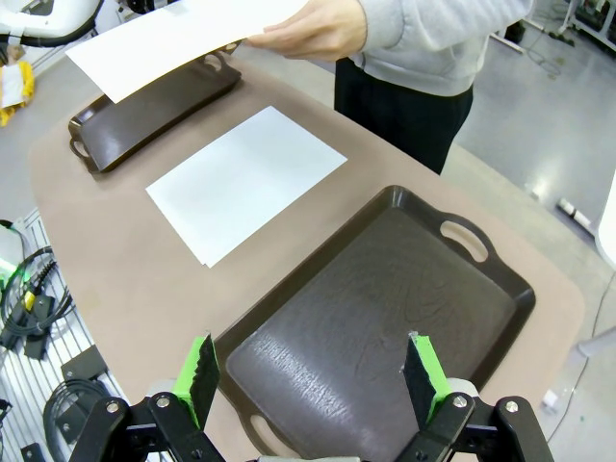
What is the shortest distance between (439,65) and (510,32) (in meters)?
2.936

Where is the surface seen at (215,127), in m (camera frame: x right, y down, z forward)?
(-0.187, -0.222, 0.656)

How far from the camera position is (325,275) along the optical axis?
481mm

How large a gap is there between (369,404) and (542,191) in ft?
5.974

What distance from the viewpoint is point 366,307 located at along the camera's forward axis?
45.6 cm

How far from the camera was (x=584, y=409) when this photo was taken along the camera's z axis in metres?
1.057

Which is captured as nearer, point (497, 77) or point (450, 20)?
point (450, 20)

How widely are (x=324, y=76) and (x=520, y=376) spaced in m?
2.175

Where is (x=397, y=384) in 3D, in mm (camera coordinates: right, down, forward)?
(110, 183, 402)

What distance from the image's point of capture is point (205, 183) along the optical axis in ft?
1.919

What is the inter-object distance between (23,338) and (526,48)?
383.2 cm

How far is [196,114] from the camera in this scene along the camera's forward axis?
2.236ft

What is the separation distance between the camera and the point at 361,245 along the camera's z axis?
1.645 ft

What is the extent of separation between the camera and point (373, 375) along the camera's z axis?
0.411 metres

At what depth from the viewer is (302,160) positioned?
597 millimetres

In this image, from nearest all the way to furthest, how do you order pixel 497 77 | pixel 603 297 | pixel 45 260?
pixel 45 260 → pixel 603 297 → pixel 497 77

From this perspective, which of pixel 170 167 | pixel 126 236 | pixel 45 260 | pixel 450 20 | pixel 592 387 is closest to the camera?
pixel 450 20

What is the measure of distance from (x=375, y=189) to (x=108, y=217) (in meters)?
0.478

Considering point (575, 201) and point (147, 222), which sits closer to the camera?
point (147, 222)

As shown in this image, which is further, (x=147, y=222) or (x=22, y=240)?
(x=22, y=240)

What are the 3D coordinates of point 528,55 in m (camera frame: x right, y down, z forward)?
(1.986, -1.657, 2.393)

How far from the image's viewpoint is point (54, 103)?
2.255 metres

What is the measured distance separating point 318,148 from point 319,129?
0.172 ft
